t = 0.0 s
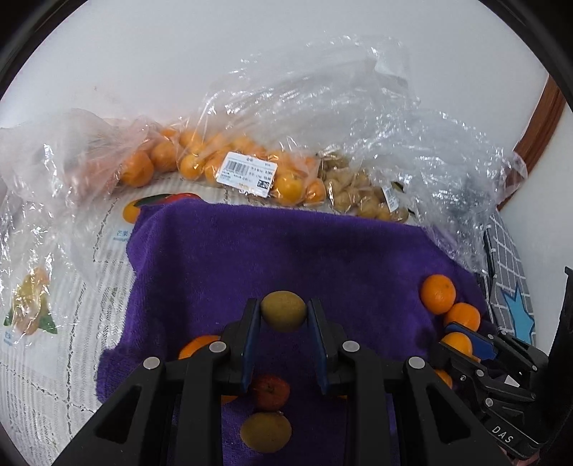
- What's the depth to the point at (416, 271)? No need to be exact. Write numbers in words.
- eight inches
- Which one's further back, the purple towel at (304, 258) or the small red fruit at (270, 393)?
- the purple towel
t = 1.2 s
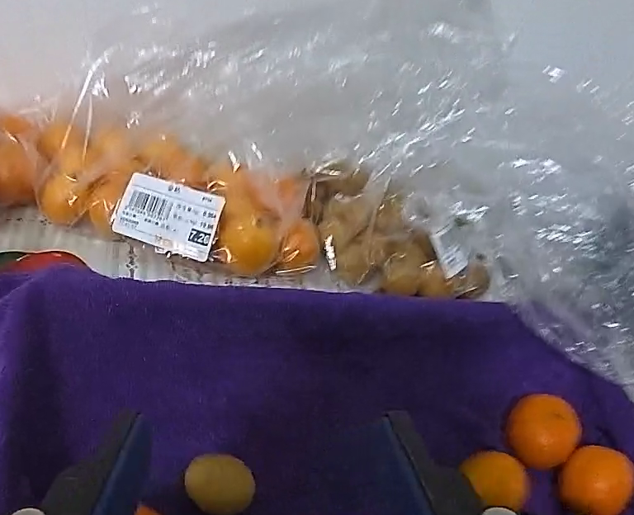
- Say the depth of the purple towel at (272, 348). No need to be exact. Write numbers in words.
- nine inches
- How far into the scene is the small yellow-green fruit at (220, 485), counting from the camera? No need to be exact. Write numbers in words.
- seven inches
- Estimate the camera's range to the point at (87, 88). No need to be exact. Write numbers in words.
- eleven inches
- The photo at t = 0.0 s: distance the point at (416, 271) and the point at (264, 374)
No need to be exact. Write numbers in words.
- eight inches
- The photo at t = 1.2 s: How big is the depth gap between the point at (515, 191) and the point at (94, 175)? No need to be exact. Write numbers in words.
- two inches
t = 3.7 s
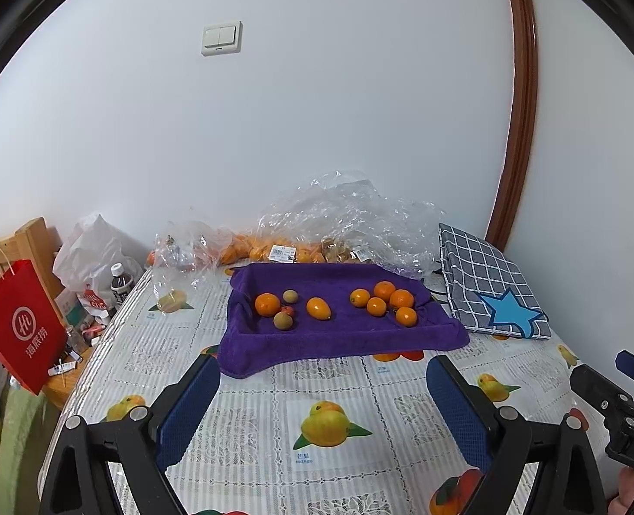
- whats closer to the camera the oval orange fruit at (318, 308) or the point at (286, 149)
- the oval orange fruit at (318, 308)
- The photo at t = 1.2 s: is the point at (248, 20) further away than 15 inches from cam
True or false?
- false
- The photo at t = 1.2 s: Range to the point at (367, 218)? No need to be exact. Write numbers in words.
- twelve inches
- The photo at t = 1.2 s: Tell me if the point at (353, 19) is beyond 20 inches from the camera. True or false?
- false
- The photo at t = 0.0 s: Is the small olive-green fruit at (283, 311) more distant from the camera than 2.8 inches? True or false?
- true
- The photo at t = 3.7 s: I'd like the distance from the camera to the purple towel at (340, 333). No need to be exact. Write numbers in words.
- fourteen inches
